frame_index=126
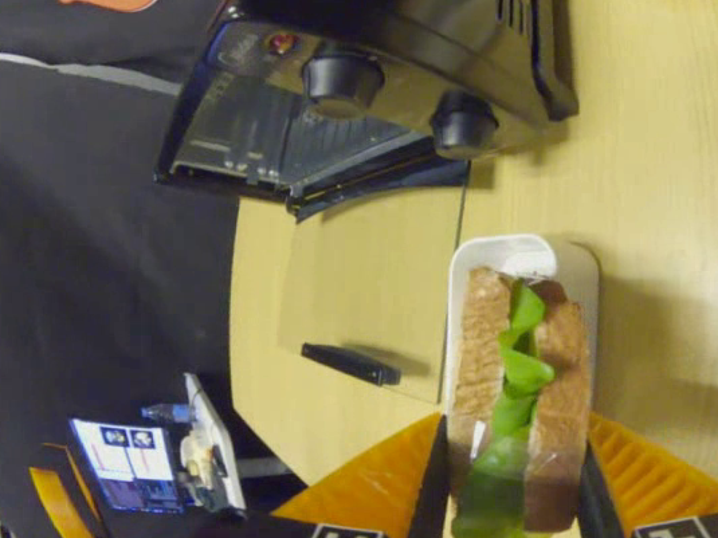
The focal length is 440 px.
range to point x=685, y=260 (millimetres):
166
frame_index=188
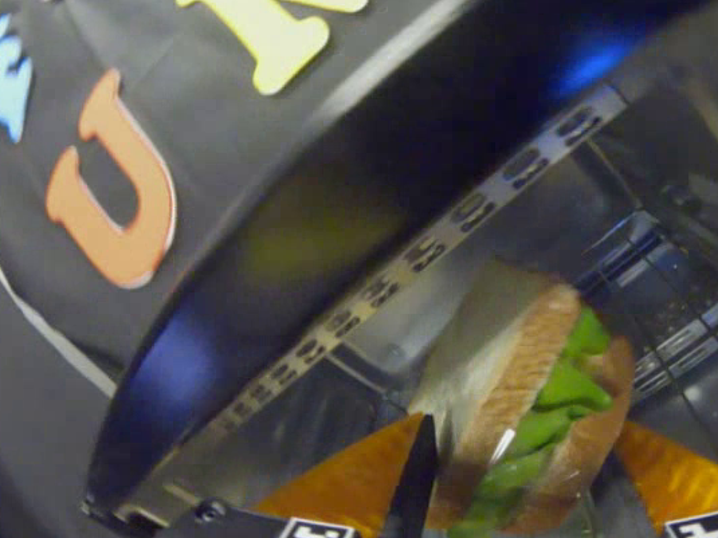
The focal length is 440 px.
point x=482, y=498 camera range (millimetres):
95
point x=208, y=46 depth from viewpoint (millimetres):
481
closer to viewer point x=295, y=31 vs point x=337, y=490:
point x=337, y=490
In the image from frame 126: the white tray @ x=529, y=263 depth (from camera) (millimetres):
219
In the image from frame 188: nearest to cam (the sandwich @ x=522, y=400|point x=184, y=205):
sandwich @ x=522, y=400
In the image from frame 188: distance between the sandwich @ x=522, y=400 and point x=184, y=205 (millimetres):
559
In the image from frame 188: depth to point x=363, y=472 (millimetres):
99
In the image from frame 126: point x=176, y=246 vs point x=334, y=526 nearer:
point x=334, y=526
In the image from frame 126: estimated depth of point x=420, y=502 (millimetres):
92
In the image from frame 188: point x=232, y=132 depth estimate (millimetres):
509
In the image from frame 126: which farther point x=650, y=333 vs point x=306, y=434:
point x=306, y=434
